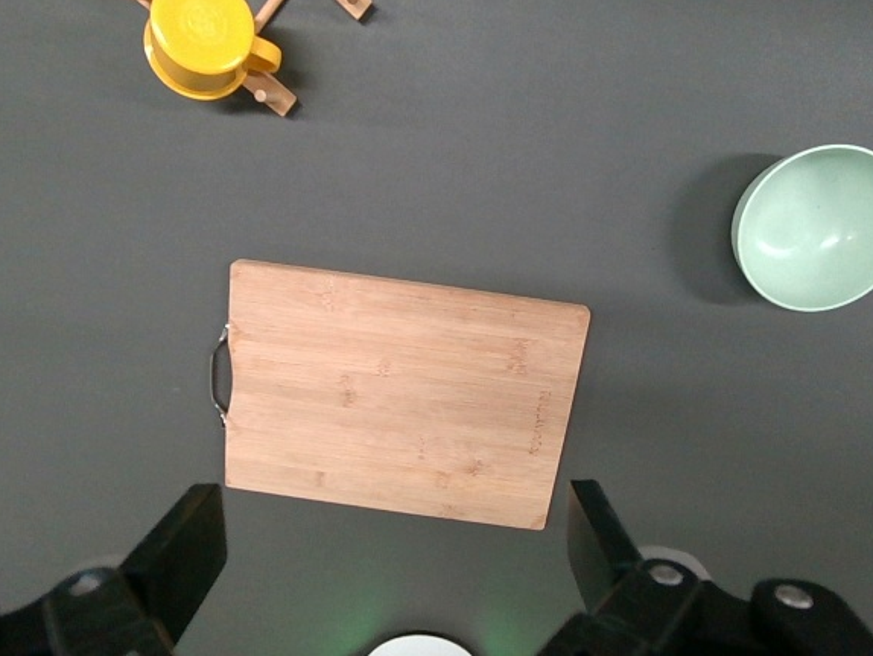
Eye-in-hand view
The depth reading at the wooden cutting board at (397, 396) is 22 in.
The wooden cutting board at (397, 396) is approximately 13 in in width.
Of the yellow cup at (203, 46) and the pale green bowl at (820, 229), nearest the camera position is the yellow cup.
